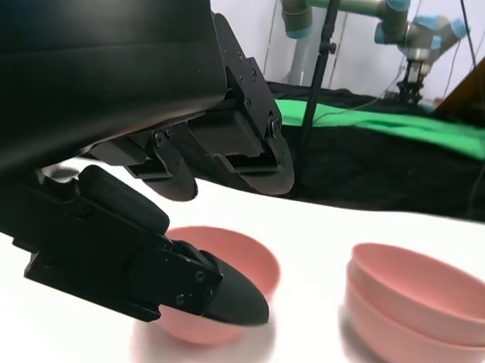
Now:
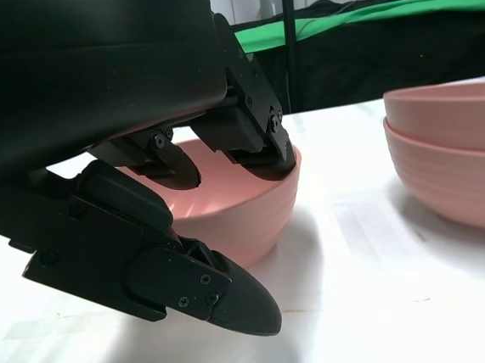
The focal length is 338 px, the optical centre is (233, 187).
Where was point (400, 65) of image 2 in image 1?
[390, 175]
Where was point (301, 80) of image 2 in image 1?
[305, 159]
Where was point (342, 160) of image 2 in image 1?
[314, 264]
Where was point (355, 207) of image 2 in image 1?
[310, 313]
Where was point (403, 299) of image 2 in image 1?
out of view
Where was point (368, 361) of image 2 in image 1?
out of view
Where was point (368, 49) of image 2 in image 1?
[367, 153]
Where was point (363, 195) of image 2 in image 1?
[320, 304]
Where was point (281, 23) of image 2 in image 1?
[304, 103]
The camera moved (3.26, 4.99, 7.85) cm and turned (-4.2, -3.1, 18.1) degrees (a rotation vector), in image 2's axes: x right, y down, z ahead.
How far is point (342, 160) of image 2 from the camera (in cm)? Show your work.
Match in image 1: (314, 264)
Lens distortion: small
Corrected for the turn = (314, 264) rotated by (4.2, 3.1, -18.1) degrees = (349, 208)
Shift in y = 208 - 160 = 48 px
Pixels from centre = 208 - 187 = 21 px
Depth = (focal length · move down - pixels from centre · move ahead) / shift = (338 · 4.99 - 21 · 7.85) / 48 = (1686.62 - 164.85) / 48 = 1521.77 / 48 = 31.7 cm
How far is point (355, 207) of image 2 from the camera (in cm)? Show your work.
Match in image 1: (310, 313)
Lens distortion: small
Corrected for the turn = (310, 313) rotated by (4.2, 3.1, -18.1) degrees = (359, 255)
Shift in y = 255 - 207 = 48 px
Pixels from centre = 255 - 187 = 68 px
Depth = (focal length · move down - pixels from centre · move ahead) / shift = (338 · 4.99 - 68 · 7.85) / 48 = (1686.62 - 533.8) / 48 = 1152.82 / 48 = 24.0 cm
